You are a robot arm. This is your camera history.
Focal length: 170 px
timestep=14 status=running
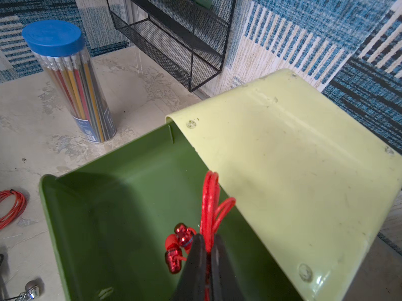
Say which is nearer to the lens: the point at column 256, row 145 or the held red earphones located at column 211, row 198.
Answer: The held red earphones located at column 211, row 198 sits closer.
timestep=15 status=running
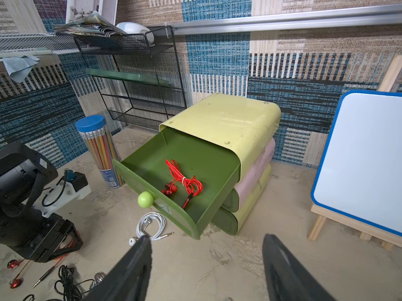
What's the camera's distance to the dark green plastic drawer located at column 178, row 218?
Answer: It's about 23.5 centimetres away.
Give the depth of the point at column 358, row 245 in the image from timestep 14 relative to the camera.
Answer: Maybe 12.2 centimetres.
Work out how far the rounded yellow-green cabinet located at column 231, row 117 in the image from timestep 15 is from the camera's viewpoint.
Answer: Depth: 34.5 centimetres.
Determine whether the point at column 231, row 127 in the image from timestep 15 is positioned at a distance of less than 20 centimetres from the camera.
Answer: No
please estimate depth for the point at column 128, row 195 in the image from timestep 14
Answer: Maybe 19.6 centimetres.
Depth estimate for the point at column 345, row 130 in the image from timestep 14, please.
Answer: About 18.5 centimetres from the camera.
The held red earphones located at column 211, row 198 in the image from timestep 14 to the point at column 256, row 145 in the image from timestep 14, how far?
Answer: Just about 9.1 centimetres.
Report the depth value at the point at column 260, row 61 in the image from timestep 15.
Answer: I'd say 49.2 centimetres.
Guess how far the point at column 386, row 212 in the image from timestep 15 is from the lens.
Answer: Close to 28.0 centimetres.
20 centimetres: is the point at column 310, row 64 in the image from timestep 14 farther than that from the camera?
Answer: Yes
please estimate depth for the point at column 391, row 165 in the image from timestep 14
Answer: 16.6 centimetres, roughly.
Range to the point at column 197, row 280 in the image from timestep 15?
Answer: Roughly 33.2 centimetres.
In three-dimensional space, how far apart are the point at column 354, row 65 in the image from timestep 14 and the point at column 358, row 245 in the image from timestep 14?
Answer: roughly 30.2 centimetres
